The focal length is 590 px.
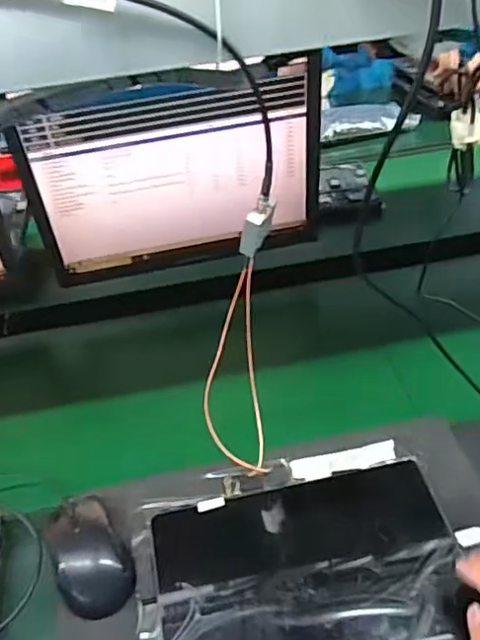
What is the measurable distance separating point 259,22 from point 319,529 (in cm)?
65.8

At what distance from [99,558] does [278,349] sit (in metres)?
0.415

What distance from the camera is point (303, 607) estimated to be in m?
0.468

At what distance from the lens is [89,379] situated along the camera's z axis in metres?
0.922

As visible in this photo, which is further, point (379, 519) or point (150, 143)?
point (379, 519)

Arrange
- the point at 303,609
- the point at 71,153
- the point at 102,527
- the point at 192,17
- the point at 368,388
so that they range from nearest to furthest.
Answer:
the point at 192,17
the point at 303,609
the point at 102,527
the point at 71,153
the point at 368,388

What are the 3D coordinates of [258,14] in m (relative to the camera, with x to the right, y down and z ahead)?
(0.010, -0.177, 0.341)

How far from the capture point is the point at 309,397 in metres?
0.787

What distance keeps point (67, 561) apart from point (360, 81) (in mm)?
1173

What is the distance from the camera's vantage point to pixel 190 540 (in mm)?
743

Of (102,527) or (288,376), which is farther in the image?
(288,376)

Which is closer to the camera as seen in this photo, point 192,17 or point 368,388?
point 192,17

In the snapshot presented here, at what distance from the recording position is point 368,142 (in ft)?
3.770

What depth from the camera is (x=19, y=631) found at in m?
0.501

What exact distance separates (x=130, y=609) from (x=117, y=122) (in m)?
0.510

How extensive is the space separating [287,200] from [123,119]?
24.1 centimetres

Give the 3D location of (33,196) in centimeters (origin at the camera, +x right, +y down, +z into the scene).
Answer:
(-24.8, -14.8, 70.0)

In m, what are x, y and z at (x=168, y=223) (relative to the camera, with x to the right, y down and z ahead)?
(-0.096, -0.128, 0.782)

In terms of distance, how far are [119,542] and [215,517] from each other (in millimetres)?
258

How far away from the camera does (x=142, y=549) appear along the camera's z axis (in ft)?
1.718

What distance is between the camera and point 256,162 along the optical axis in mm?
739

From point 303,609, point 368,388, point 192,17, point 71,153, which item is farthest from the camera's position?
point 368,388

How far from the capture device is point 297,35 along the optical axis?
35.3 centimetres
